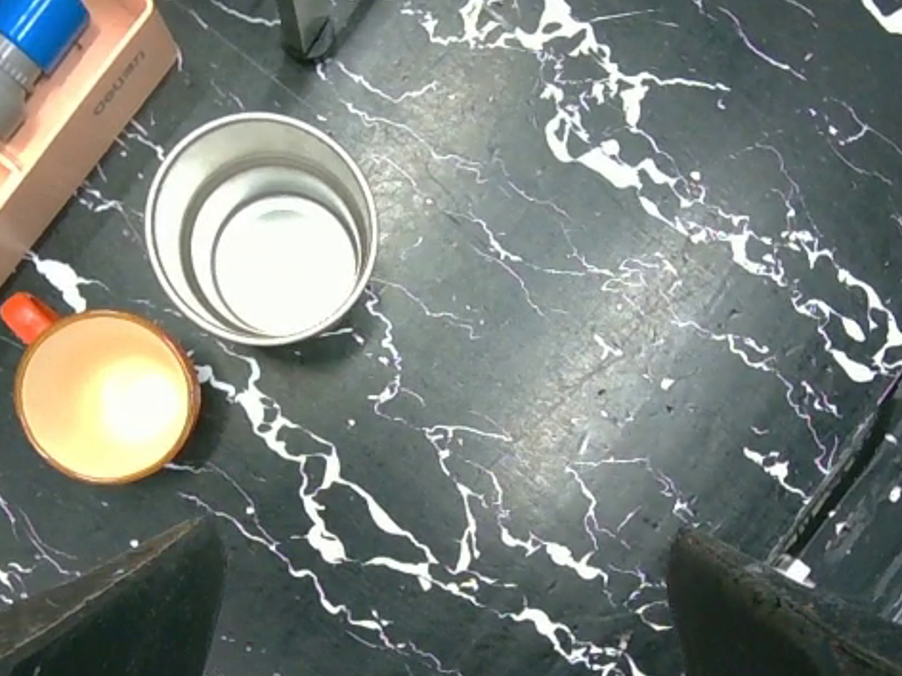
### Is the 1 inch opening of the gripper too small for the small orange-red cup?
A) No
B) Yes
B

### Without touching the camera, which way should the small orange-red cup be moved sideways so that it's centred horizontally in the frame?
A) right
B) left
A

